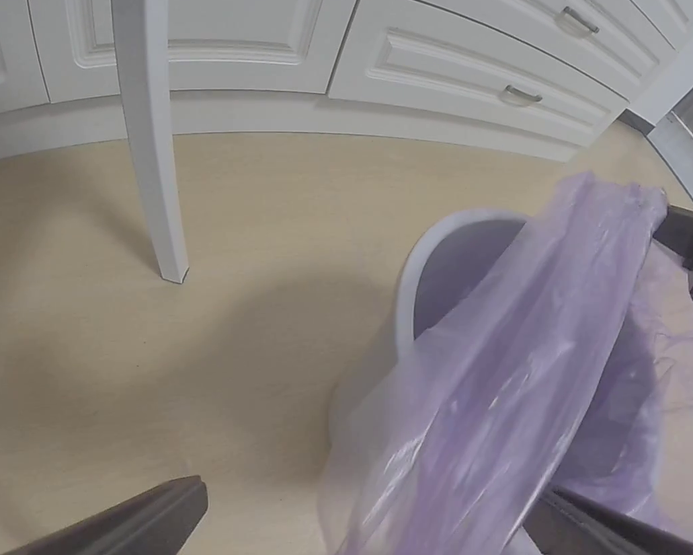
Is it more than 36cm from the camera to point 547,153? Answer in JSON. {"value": true}
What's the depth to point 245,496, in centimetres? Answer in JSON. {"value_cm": 29.2}
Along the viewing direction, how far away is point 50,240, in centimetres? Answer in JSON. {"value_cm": 36.5}
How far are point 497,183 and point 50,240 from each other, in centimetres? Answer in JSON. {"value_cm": 79.7}
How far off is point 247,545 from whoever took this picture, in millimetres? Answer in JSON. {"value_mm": 267}
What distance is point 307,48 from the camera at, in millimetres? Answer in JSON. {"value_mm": 451}
